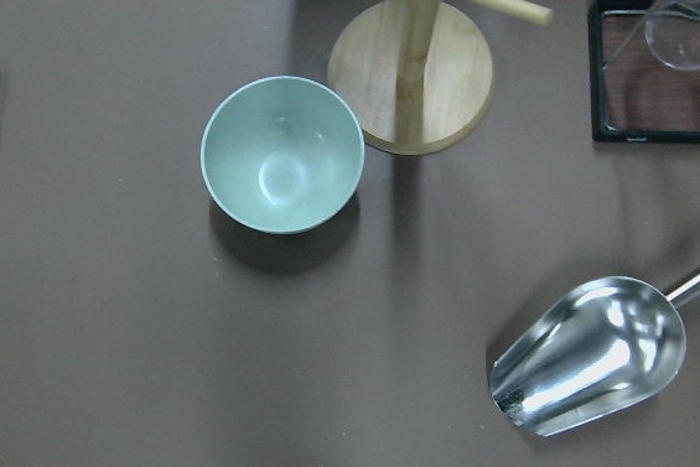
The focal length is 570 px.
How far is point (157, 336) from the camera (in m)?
0.506
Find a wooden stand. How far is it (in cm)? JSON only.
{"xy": [408, 74], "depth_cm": 50.5}
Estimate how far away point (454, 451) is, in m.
0.471
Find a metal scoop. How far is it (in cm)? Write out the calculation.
Pixel: (584, 359)
Edge pixels: (576, 287), (625, 408)
Size in the image = √((625 - 576)² + (408 - 287)²) = 131 px
Actual size ≈ 10.0 cm
Depth = focal length · actual size / size in the image = 570 · 10.0 / 131 = 43.5 cm
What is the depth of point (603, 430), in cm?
46.5
